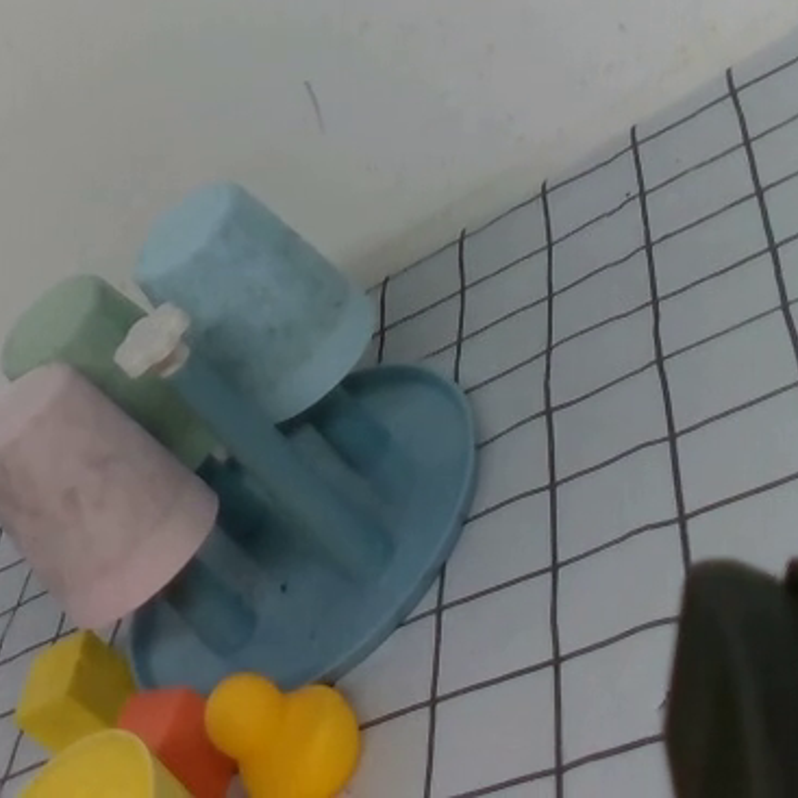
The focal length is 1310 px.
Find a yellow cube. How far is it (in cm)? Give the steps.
Position in the image: (81, 683)
Edge pixels: (37, 742), (109, 646)
Size in the image = √((109 − 37)² + (742 − 646)²) = 120 px
True size ≈ 4.4 cm
Distance from the camera = focal length × true size ÷ size in the image = 1310 × 4.4 ÷ 120 = 48.0 cm
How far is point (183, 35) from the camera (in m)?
0.560
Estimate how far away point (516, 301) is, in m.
0.533
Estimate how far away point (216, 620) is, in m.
0.475
